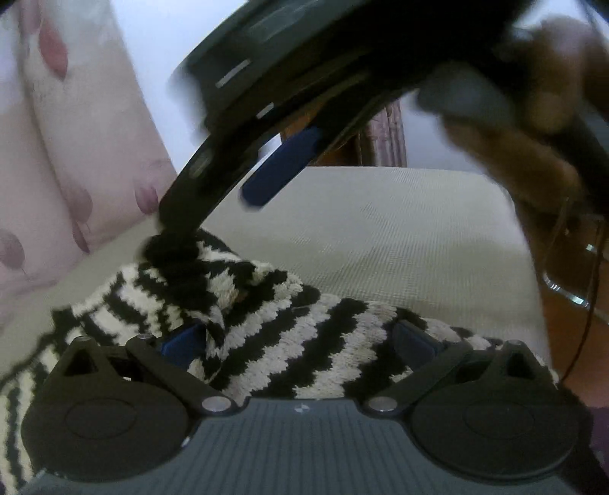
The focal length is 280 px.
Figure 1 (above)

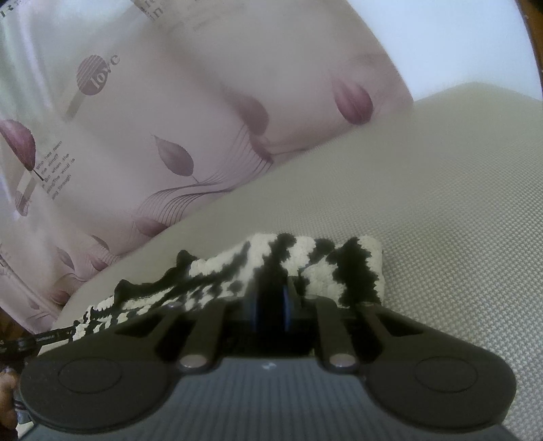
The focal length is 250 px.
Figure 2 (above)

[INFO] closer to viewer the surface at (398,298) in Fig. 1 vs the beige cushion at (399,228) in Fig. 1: the surface at (398,298) in Fig. 1
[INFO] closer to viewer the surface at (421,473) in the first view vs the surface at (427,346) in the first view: the surface at (421,473) in the first view
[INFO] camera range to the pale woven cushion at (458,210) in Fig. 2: 14 centimeters
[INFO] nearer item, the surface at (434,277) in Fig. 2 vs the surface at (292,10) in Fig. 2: the surface at (434,277) in Fig. 2
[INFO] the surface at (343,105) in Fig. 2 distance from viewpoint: 33 centimeters
